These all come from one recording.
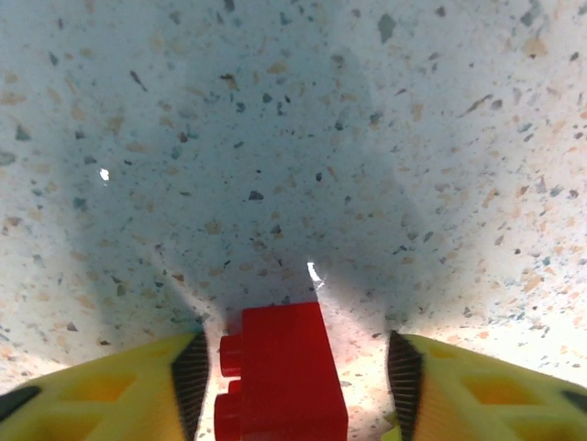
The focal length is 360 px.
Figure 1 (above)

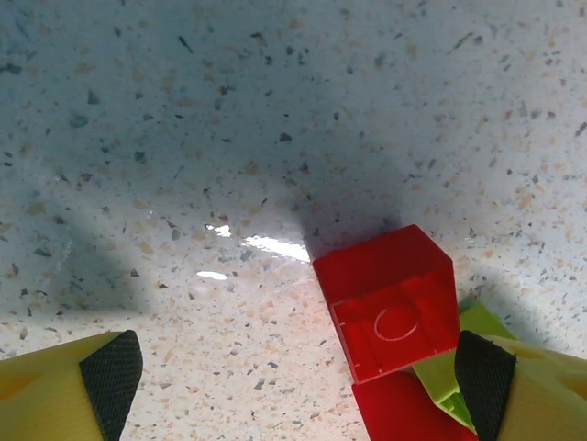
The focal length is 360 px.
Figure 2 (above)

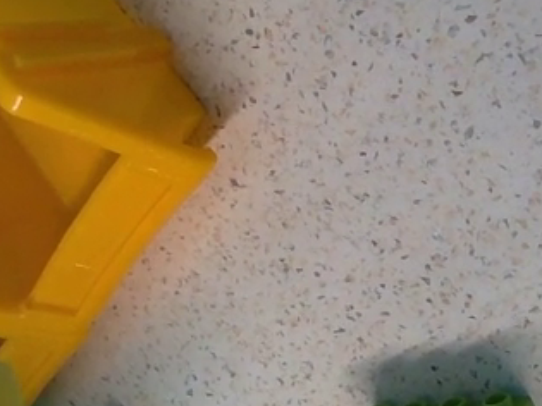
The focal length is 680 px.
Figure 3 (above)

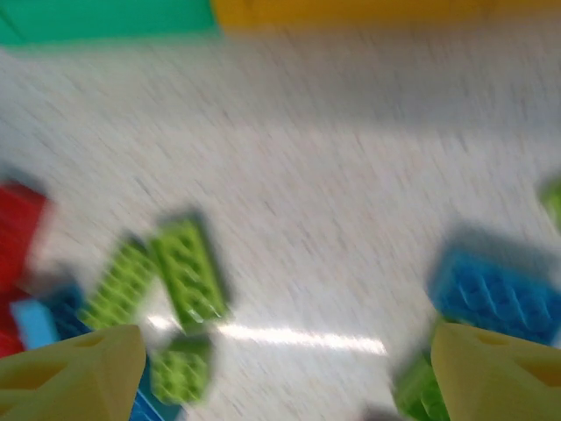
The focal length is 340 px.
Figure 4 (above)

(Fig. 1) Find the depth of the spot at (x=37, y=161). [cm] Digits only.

6.7

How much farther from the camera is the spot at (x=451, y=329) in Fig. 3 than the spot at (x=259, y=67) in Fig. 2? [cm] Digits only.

14.4

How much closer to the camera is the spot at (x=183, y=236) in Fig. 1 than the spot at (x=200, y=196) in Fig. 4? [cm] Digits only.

13.4

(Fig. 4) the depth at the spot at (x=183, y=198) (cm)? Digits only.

21.3

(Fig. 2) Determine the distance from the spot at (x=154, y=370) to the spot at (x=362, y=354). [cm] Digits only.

6.7

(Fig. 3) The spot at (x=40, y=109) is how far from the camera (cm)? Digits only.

20.5

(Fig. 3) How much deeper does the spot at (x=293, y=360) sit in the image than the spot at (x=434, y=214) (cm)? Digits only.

5.8

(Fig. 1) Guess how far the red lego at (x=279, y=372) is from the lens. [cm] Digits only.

7.2

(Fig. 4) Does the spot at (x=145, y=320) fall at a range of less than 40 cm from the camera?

Yes.

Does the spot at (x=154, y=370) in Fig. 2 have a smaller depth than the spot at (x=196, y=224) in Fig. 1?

No.

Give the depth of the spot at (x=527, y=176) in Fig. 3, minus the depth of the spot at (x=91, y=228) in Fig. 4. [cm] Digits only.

-3.1

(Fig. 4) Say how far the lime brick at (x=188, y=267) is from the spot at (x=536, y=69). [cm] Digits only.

22.2

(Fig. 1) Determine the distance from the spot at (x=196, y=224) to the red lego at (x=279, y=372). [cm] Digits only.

3.5

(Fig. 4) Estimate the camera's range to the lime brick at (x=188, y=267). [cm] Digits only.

20.9

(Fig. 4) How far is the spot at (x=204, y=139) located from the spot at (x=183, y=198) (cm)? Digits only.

3.9

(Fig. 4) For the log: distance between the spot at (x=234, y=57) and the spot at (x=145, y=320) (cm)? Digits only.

17.6

